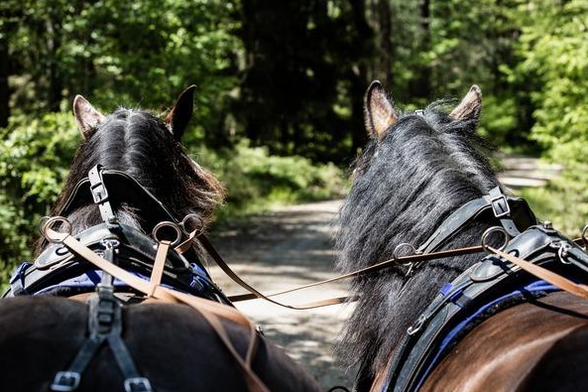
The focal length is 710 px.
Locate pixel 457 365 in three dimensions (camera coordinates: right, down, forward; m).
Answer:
(0.49, 0.51, 2.12)

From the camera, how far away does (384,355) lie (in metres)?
2.72

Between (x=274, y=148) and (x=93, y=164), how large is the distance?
1926 cm

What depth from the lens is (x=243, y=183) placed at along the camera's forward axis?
17.2 meters

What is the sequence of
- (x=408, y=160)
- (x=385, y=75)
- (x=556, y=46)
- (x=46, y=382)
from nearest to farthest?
(x=46, y=382) < (x=408, y=160) < (x=556, y=46) < (x=385, y=75)

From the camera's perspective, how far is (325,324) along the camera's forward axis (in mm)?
7301

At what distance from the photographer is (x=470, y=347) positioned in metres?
2.14

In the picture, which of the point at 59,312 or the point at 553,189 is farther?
the point at 553,189

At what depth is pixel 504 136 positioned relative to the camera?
38.6 m

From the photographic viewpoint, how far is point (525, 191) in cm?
1719

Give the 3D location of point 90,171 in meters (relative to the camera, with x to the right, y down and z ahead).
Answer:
(-0.75, -0.09, 2.62)

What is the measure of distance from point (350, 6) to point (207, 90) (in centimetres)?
1131

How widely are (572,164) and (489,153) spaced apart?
7547 mm

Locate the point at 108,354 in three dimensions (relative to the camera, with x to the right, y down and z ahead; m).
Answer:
(-0.40, 0.34, 1.51)

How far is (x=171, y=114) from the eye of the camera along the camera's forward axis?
3.34 meters

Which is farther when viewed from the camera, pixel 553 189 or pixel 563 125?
pixel 553 189

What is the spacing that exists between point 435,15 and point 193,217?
104 ft

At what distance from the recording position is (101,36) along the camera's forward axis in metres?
9.90

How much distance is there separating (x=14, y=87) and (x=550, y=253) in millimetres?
12304

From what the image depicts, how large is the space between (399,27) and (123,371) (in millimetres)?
27714

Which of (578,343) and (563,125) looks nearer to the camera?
(578,343)

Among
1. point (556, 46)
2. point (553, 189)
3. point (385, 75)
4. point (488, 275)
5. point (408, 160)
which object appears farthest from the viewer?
point (385, 75)

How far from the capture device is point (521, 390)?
5.31ft
